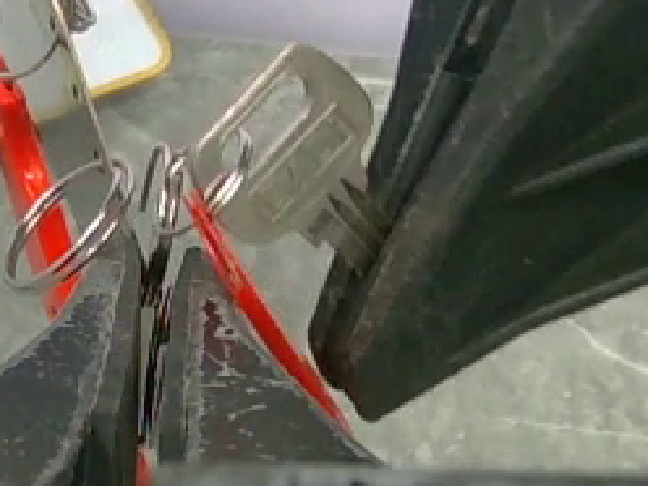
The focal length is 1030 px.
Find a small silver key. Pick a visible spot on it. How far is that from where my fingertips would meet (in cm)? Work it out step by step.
Where the fingertips would meet: pixel (220, 282), depth ≈ 14.9 cm
Small silver key: pixel (304, 184), depth ≈ 14.3 cm
Forward = object depth - fingertip depth = 14.3 - 14.9 = -0.6 cm
Right of the fingertips ≈ 1.2 cm
Down from the fingertips ≈ -1.4 cm
Total distance = sqrt(forward^2 + right^2 + down^2) = sqrt((-0.6)^2 + 1.2^2 + (-1.4)^2) = 1.9 cm
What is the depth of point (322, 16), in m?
0.78
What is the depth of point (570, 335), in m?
0.48
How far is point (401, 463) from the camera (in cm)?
42.5
